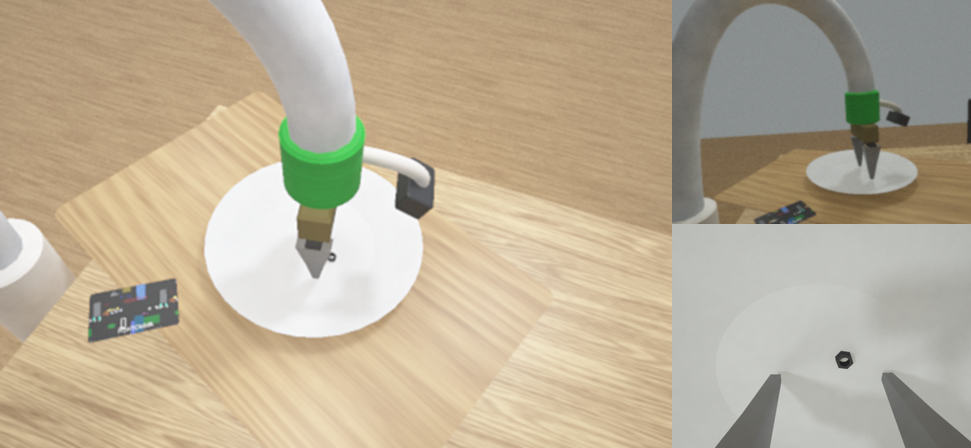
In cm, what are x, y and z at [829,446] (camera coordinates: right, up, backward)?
(0.6, -9.2, -15.7)

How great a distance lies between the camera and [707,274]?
88mm

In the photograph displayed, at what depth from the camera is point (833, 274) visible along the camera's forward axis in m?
0.09

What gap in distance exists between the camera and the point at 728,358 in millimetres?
117

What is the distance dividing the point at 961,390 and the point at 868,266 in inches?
3.98

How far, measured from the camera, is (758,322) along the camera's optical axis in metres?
0.11

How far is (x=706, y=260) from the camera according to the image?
0.08 m

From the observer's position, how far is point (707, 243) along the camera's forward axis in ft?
0.26

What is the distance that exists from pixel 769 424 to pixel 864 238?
0.09 meters

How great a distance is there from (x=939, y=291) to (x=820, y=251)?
6.2 centimetres

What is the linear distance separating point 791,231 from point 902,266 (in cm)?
5.3

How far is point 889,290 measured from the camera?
0.321 ft

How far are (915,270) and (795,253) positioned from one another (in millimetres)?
57

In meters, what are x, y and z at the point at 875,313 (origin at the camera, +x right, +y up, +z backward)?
(0.030, 0.012, -0.106)

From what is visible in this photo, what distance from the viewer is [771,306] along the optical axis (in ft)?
0.34

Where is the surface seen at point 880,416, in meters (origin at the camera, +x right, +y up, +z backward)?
(0.044, -0.061, -0.143)

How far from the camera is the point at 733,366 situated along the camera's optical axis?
12.0 centimetres
